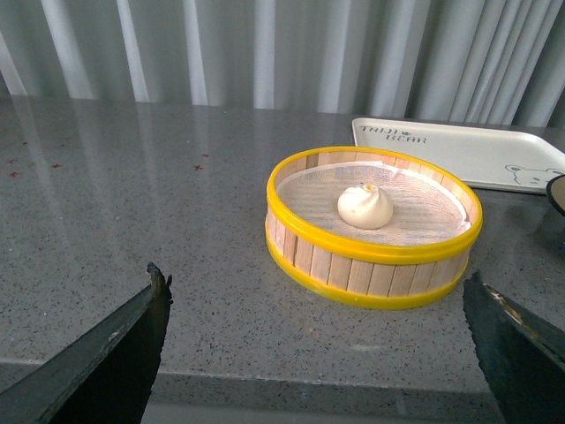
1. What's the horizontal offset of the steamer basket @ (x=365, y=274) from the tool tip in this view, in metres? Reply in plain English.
Measured sideways from the fingers, the position of the steamer basket @ (x=365, y=274) is 0.061m right.
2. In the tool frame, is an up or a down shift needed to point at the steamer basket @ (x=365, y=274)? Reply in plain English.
In the tool frame, pointing straight at the steamer basket @ (x=365, y=274) requires the gripper to move down.
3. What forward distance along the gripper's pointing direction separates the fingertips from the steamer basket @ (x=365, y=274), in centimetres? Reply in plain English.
Moving straight along its axis, the tool tip reaches the level of the steamer basket @ (x=365, y=274) after 15.2cm.
